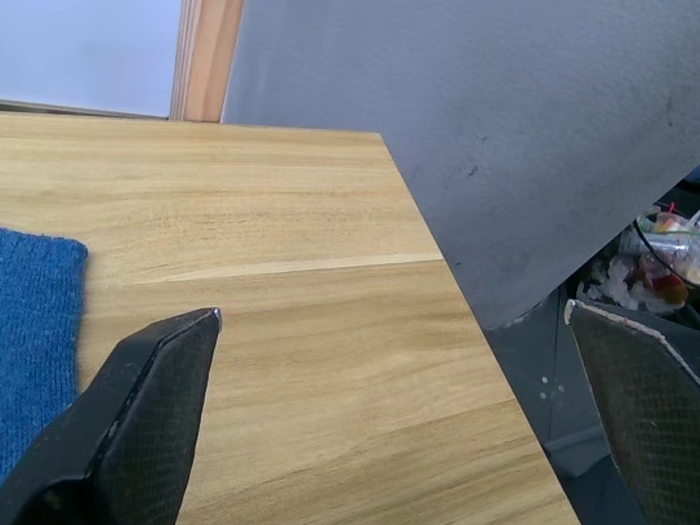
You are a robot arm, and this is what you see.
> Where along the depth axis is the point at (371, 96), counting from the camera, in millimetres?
575 mm or so.
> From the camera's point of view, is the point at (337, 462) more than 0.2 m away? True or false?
False
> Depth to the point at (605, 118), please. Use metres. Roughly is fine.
About 0.69 m.
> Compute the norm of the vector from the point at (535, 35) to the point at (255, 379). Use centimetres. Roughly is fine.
It's about 55 cm.
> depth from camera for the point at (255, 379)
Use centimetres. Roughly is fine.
Around 17 cm.
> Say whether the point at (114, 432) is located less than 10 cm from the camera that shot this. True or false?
True
